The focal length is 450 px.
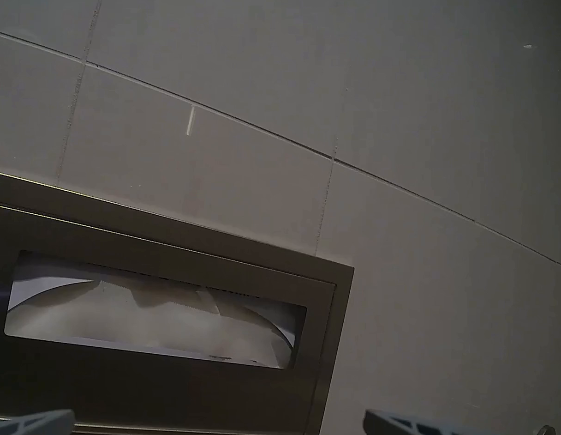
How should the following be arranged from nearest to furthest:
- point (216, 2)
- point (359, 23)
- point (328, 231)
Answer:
point (216, 2) < point (328, 231) < point (359, 23)

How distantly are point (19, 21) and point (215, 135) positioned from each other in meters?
0.211

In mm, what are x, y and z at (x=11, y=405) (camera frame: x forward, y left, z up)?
(341, 236, -161)

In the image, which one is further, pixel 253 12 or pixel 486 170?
pixel 486 170

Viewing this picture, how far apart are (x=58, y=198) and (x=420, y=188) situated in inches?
18.72

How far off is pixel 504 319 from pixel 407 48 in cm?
47.2

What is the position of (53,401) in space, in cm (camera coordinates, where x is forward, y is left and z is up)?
(36.2, 20.5, -16.4)

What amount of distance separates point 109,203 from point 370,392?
1.380 feet

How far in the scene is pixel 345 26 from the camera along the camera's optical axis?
579mm

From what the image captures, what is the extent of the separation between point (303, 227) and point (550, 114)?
0.622m

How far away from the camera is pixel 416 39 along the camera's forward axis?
65.3 cm

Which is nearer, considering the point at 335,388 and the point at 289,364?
the point at 289,364

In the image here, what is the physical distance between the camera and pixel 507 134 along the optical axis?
777 mm

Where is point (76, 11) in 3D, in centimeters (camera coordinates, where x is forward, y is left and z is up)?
(39.8, 18.1, 19.3)

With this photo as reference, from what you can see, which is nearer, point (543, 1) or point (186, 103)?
point (186, 103)

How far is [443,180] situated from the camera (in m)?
0.677

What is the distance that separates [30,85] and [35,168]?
73 millimetres

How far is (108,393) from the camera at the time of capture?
1.287ft

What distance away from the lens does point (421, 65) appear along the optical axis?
65.6 cm

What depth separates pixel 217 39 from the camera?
1.570 feet

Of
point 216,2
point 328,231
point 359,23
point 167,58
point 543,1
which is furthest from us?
point 543,1

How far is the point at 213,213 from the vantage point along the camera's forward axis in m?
0.469

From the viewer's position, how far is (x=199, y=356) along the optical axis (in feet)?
1.484
